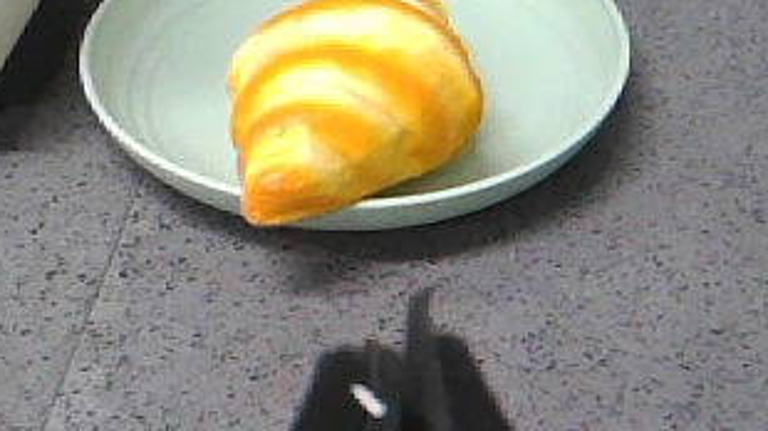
Q1. How distant is the pale green plate located at 543,23 from the bread located at 350,100?
1) 0.068 m
2) 0.141 m
3) 0.033 m
A1. 2

Q2. Could you tell me the width of the bread located at 350,100?
1) 0.079 m
2) 0.119 m
3) 0.052 m
A2. 1

Q3. which one closer to camera, the bread located at 350,100 or the pale green plate located at 543,23?
1) the bread
2) the pale green plate
A3. 1

